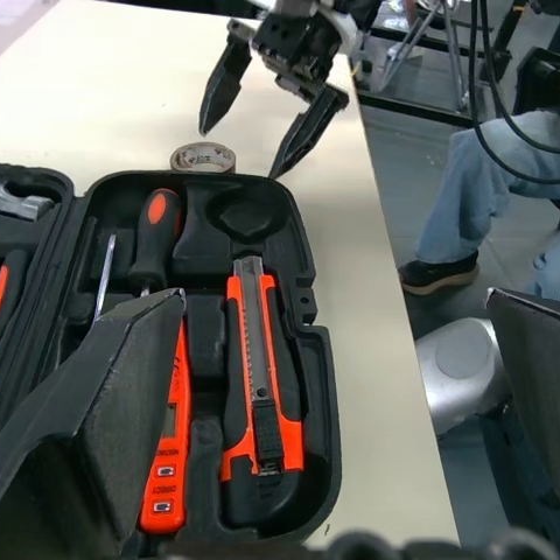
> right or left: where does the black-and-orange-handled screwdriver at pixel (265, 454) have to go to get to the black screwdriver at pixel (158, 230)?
left
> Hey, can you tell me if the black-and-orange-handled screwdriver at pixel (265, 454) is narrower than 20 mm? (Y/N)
N
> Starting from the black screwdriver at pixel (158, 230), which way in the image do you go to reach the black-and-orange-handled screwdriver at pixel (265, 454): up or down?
down
